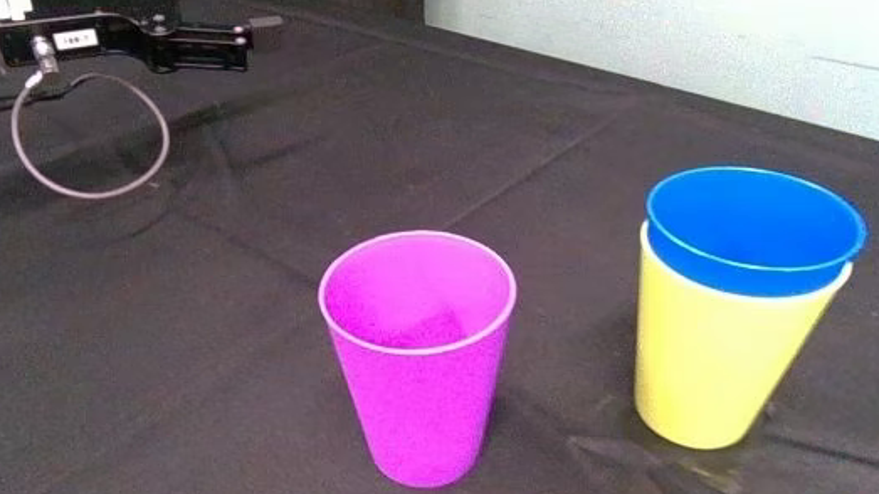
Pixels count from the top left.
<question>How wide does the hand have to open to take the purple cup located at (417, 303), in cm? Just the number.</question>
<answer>5.7</answer>
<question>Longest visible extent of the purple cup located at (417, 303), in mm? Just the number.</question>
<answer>91</answer>
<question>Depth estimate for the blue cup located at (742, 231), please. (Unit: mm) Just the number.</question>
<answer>244</answer>
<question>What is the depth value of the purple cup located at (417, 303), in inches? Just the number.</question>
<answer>9.9</answer>
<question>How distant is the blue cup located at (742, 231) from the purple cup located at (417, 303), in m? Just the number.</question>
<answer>0.123</answer>
